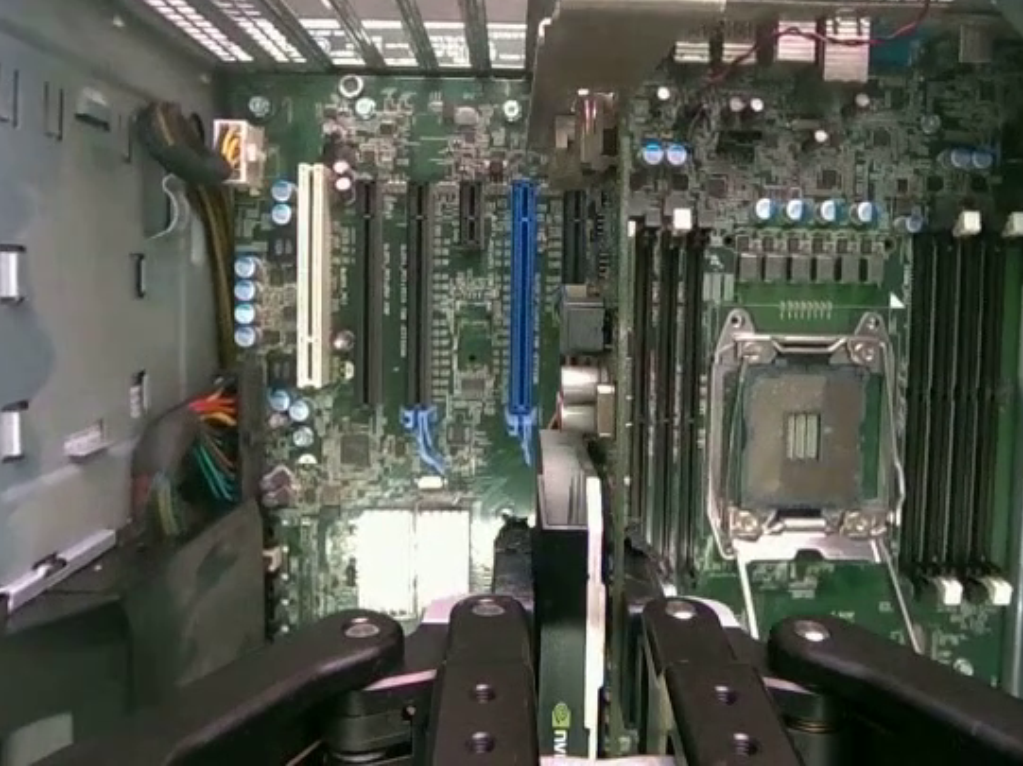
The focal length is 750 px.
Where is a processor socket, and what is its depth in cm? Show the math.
Position in the image: (798, 434)
Edges: (803, 335), (803, 534)
Size in the image = 534 − 335 = 199 px
Real size ≈ 8.1 cm
Distance = focal length × real size ÷ size in the image = 750 × 8.1 ÷ 199 = 30.5 cm
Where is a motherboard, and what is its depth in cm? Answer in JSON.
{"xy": [802, 235], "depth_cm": 30.2}
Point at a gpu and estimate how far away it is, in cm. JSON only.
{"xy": [573, 511], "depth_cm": 13.1}
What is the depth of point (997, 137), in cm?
30.3
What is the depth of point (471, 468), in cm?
30.2
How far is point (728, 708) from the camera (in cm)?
8.1
